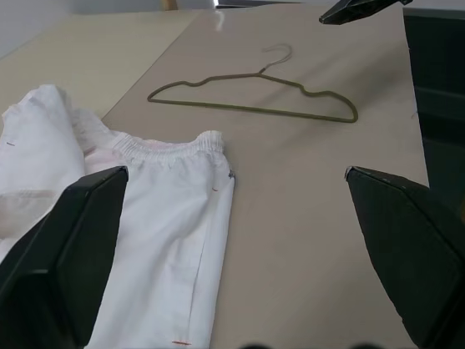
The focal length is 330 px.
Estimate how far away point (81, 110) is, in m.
0.41
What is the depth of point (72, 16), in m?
0.83
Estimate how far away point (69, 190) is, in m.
0.08
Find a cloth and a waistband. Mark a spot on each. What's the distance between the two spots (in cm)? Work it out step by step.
Cloth: pixel (159, 296), depth ≈ 22.9 cm
Waistband: pixel (133, 147), depth ≈ 33.7 cm
Difference across the image ≈ 11.7 cm
Depth difference = 33.7 - 22.9 = 10.8 cm
Straight-line distance = sqrt(difference across the image^2 + depth difference^2) = sqrt(11.7^2 + 10.8^2) = 15.9 cm
